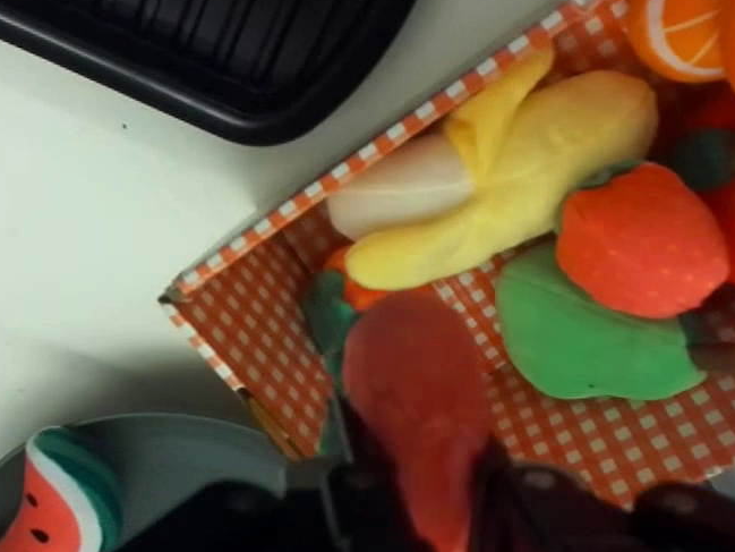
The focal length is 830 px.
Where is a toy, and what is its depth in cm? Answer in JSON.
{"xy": [641, 241], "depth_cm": 28.0}
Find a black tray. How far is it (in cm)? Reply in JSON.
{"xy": [233, 23], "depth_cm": 34.4}
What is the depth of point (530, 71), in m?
0.296
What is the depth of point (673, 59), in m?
0.293
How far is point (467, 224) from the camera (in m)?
0.308
